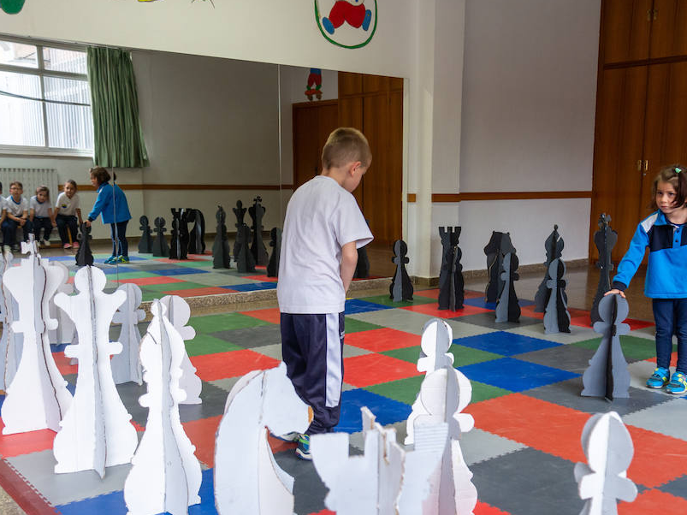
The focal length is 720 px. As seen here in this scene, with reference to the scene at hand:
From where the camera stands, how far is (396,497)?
1.60 metres

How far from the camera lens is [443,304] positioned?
23.0 feet

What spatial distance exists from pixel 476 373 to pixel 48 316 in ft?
8.52

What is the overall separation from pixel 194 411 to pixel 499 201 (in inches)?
252

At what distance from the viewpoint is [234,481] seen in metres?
2.06

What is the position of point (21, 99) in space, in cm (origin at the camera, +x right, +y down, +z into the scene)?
(-258, -126, 607)

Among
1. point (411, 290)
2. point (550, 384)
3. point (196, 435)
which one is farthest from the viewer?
point (411, 290)

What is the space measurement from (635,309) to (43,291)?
5.56m

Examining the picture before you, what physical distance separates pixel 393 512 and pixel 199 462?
1.80m

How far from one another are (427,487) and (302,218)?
66.5 inches

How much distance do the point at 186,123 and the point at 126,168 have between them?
2.45 feet

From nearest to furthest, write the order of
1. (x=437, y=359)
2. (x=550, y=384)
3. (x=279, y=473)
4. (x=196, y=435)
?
1. (x=279, y=473)
2. (x=437, y=359)
3. (x=196, y=435)
4. (x=550, y=384)

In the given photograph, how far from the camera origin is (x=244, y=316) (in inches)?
261

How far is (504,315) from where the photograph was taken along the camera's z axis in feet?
20.6

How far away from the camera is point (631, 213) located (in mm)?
9998

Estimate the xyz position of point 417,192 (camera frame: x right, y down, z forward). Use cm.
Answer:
(88, -76, 842)

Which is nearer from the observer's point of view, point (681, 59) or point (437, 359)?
point (437, 359)

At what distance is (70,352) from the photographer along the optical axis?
2960 millimetres

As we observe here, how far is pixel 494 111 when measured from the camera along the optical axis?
30.4ft

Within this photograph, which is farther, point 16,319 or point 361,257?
point 361,257

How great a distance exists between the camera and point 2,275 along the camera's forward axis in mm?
3483

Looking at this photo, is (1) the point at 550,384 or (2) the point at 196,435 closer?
(2) the point at 196,435

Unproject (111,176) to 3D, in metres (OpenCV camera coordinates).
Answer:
(-2.03, -0.70, 6.54)
